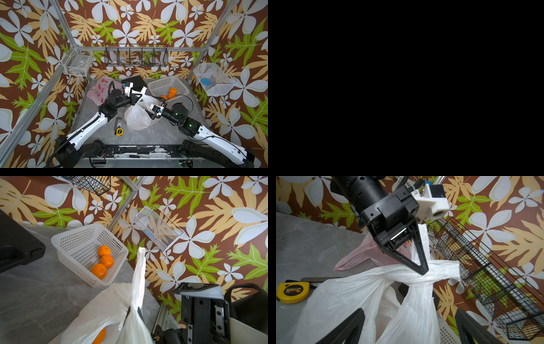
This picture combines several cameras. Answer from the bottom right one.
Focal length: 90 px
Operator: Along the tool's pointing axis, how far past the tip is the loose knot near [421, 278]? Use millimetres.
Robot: 61 millimetres
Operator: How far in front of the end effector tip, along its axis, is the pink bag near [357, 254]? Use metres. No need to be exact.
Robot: 0.35 metres
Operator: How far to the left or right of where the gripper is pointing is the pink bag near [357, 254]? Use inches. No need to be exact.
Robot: 10 inches left
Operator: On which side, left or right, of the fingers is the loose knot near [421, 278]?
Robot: right
